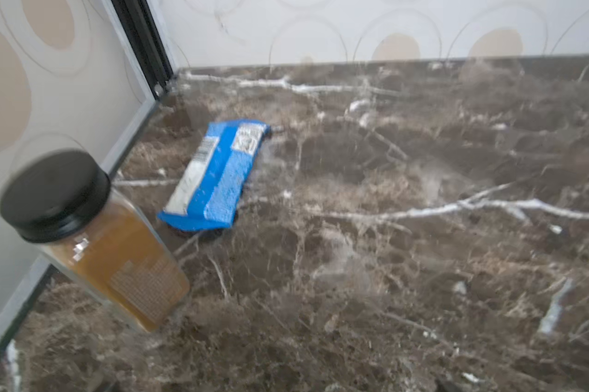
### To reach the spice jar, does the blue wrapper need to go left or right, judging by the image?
left

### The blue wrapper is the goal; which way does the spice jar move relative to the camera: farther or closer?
farther

